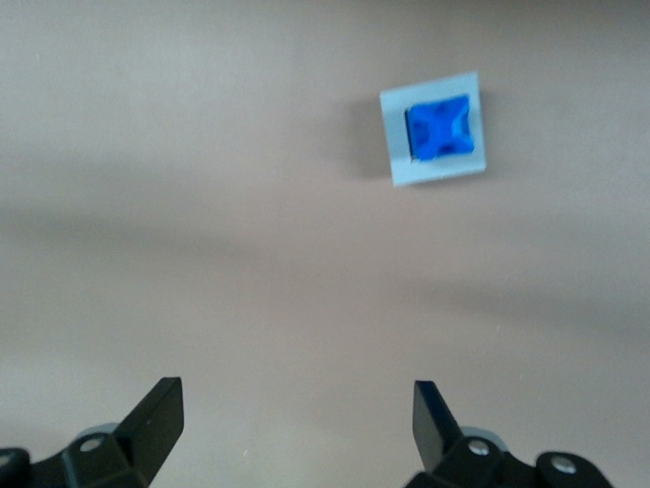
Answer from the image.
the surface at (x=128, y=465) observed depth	9 cm.
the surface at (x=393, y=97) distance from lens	37 cm.
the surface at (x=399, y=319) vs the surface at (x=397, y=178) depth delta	11 cm.
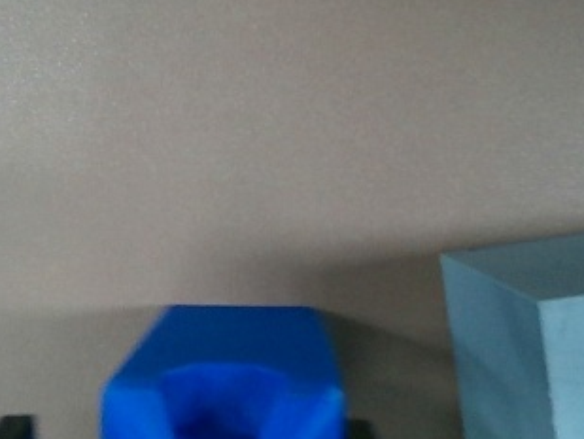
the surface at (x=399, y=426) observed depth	22 cm.
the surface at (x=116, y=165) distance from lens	21 cm.
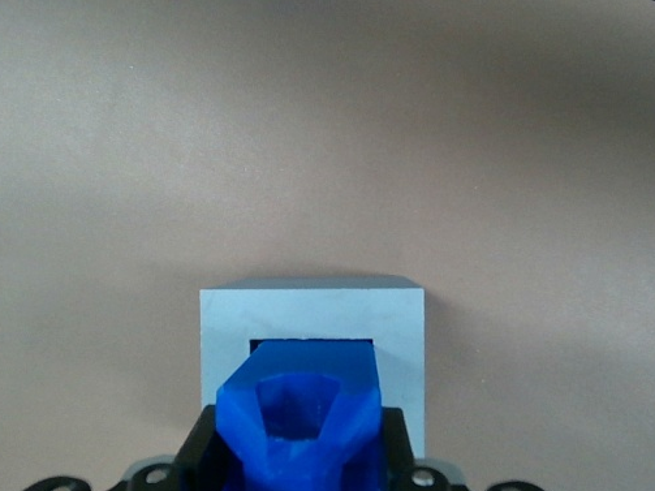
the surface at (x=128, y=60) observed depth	28 cm.
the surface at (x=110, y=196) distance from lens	28 cm.
